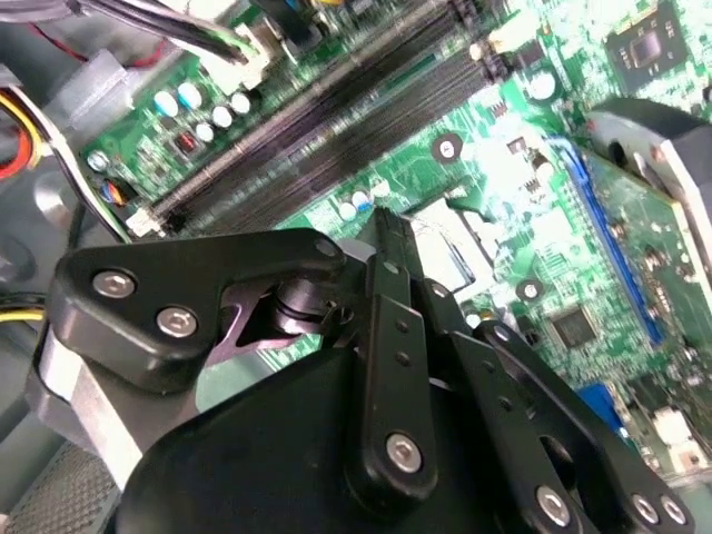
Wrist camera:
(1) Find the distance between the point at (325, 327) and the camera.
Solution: The point at (325, 327) sits about 4 in away.
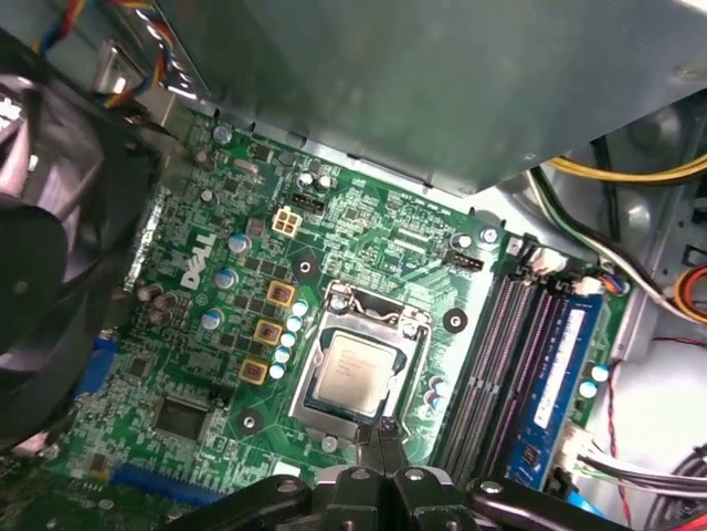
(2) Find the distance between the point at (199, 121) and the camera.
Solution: The point at (199, 121) sits about 8 in away.
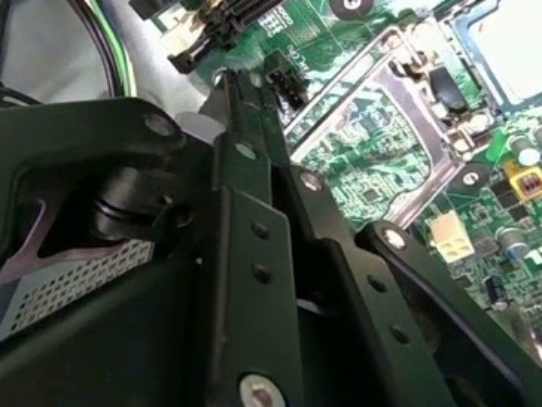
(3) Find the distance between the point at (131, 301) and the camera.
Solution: The point at (131, 301) sits about 3 in away.
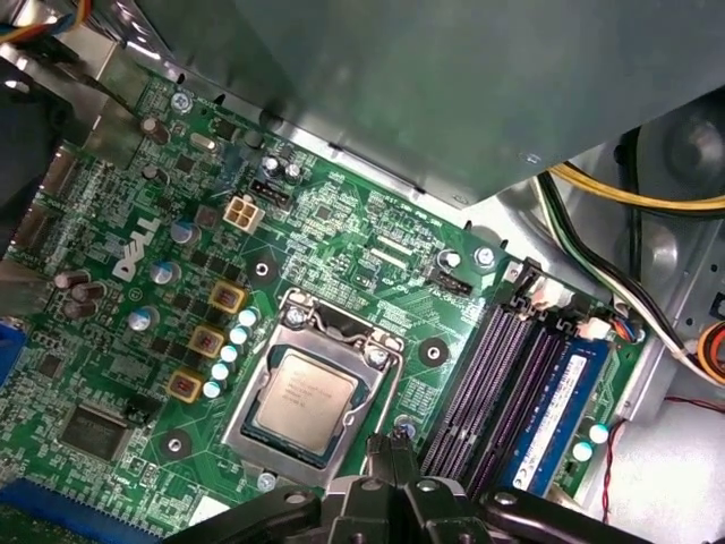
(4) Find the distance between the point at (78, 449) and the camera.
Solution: The point at (78, 449) sits about 7 in away.
